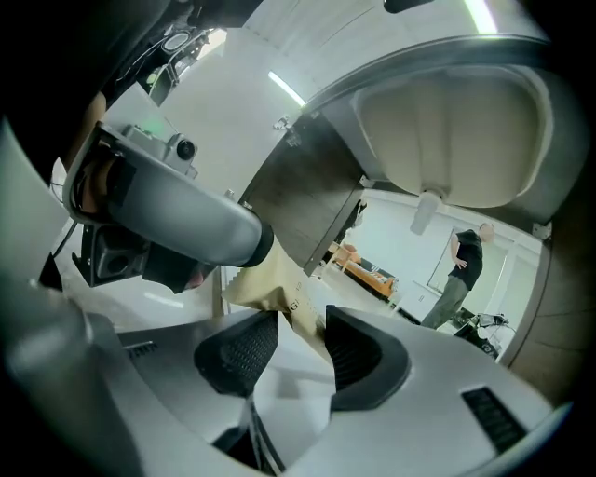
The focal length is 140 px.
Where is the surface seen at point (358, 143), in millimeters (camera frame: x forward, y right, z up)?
(466, 238, 369)

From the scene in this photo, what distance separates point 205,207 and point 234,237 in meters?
0.01

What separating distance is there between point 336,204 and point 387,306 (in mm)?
3071

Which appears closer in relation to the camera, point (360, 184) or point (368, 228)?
point (360, 184)

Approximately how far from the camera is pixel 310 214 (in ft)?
1.80

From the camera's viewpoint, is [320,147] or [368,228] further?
[368,228]

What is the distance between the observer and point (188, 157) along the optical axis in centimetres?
9.4

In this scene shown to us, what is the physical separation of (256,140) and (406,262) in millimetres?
4065

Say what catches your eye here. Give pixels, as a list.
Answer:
- tan bag (278, 285)

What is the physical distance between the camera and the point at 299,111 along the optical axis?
35.8cm

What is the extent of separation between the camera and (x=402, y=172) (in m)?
0.30

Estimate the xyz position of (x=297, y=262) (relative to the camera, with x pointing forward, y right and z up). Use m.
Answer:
(0.601, -0.003, -0.104)

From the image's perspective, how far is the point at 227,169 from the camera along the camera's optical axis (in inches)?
13.43

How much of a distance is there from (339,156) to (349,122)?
13.9cm

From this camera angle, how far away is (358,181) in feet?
1.99

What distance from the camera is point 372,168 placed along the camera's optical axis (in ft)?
1.80

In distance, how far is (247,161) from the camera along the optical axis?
1.174 ft
